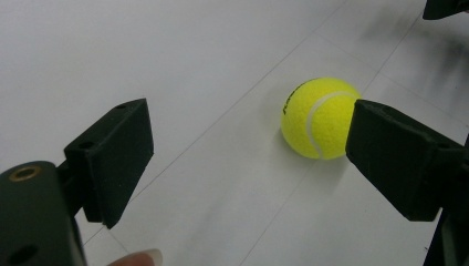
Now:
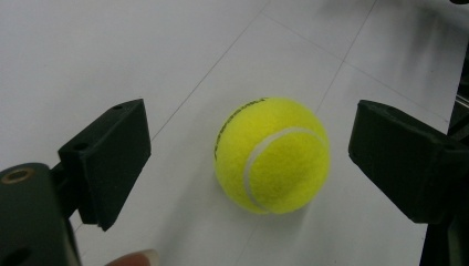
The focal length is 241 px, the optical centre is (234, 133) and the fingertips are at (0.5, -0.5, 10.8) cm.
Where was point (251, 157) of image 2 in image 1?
[314, 107]
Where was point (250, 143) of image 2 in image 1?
[314, 98]
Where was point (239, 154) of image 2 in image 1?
[305, 105]
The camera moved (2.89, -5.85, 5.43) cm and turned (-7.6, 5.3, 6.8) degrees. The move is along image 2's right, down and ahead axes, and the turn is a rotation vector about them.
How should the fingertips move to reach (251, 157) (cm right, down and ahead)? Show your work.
Same point in image 1: (314, 107)
Lens distortion: small
Without the rotation = (314, 107) rotated by (7.6, -5.3, -6.8) degrees = (286, 67)
Parallax in y = 67 − 157 = -90 px
Pixels from centre = 67 − 133 = -66 px
Depth = (focal length × move down − pixels from centre × move ahead) ÷ parallax = (241 × (-5.85) − (-66) × 5.43) ÷ (-90) = (-1409.85 − (-358.38)) ÷ (-90) = -1051.47 ÷ (-90) = 11.7 cm
Right of the camera = (x − centre x) × depth ÷ focal length = (251 − 234) × 11.7 ÷ 241 = 0.8 cm
Down from the camera = (y − centre y) × depth ÷ focal length = (157 − 133) × 11.7 ÷ 241 = 1.2 cm
Offset = (right, down, depth) − fingertips = (0.8, 1.2, 11.7) − (0.5, -0.5, 10.8) = (0.3, 1.7, 0.9) cm
Between the fingers? no
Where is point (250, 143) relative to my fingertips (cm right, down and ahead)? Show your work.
Same point in image 1: (314, 98)
Lens distortion: small
Without the rotation = (314, 98) rotated by (7.6, -5.3, -6.8) degrees = (285, 58)
Parallax in y = 58 − 143 = -85 px
Pixels from centre = 58 − 133 = -75 px
Depth = (focal length × move down − pixels from centre × move ahead) ÷ parallax = (241 × (-5.85) − (-75) × 5.43) ÷ (-85) = (-1409.85 − (-407.25)) ÷ (-85) = -1002.6 ÷ (-85) = 11.8 cm
Right of the camera = (x − centre x) × depth ÷ focal length = (250 − 234) × 11.8 ÷ 241 = 0.8 cm
Down from the camera = (y − centre y) × depth ÷ focal length = (143 − 133) × 11.8 ÷ 241 = 0.5 cm
Offset = (right, down, depth) − fingertips = (0.8, 0.5, 11.8) − (0.5, -0.5, 10.8) = (0.3, 1.0, 1.0) cm
Between the fingers? maybe
